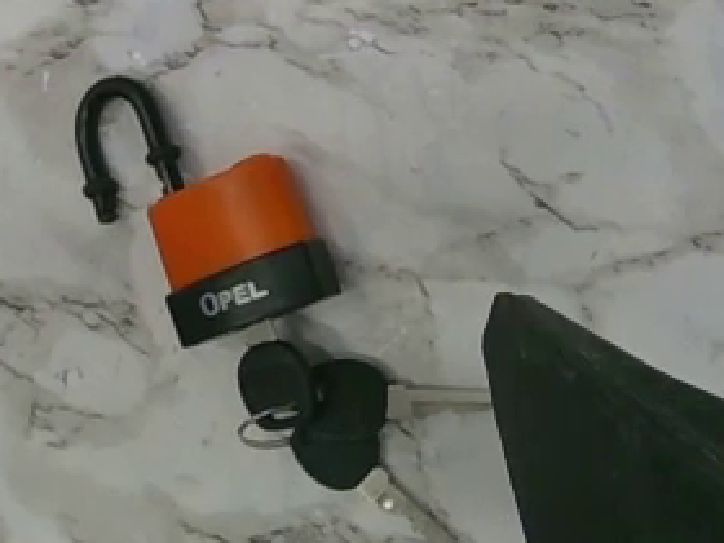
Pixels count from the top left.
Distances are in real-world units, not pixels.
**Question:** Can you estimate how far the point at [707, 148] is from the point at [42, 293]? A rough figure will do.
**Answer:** Looks like 0.20 m.

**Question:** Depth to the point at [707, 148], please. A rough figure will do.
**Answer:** That's 0.25 m.

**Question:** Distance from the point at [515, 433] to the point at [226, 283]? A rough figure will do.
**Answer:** That's roughly 0.14 m.

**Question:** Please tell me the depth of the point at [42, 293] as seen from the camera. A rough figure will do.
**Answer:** 0.32 m.

